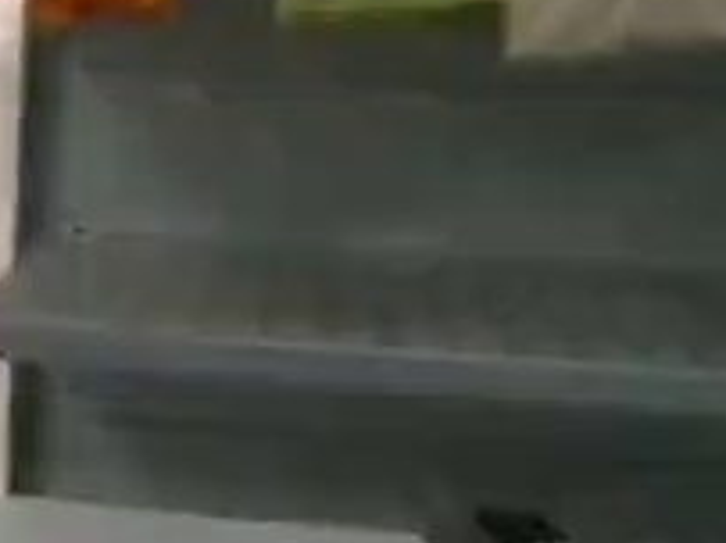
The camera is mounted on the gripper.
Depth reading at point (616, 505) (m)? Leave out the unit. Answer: 1.47
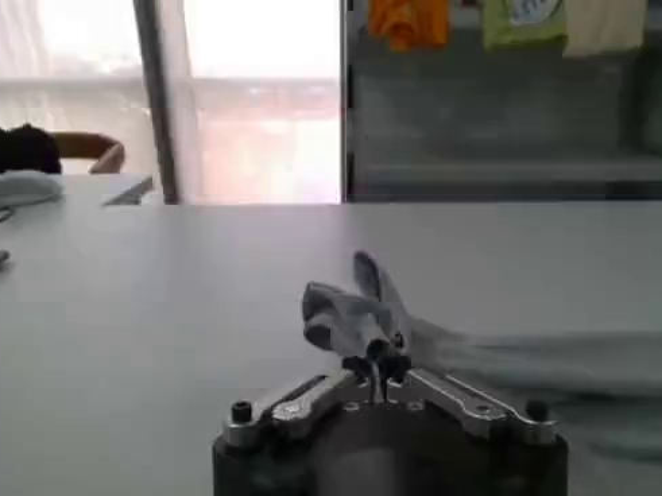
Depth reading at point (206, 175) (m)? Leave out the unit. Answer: 1.77
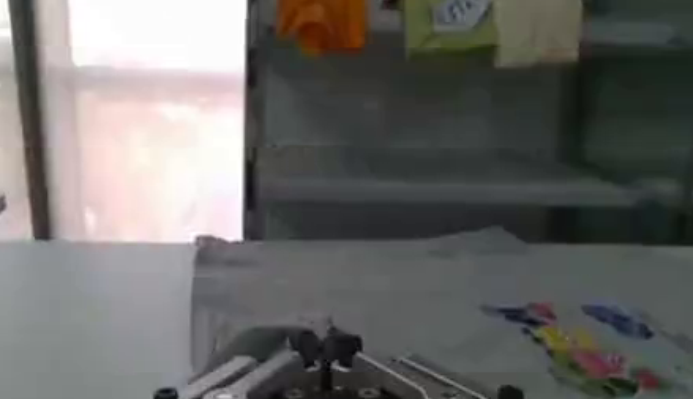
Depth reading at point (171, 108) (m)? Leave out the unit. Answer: 1.60
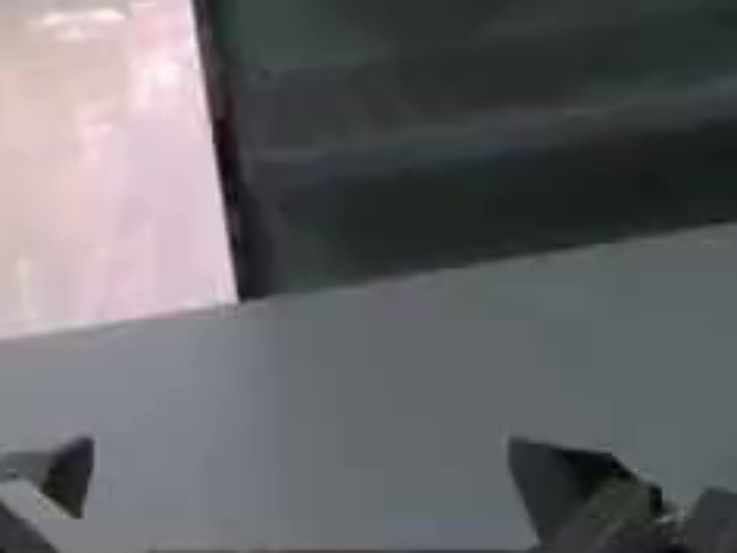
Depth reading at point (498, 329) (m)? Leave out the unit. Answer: 0.54
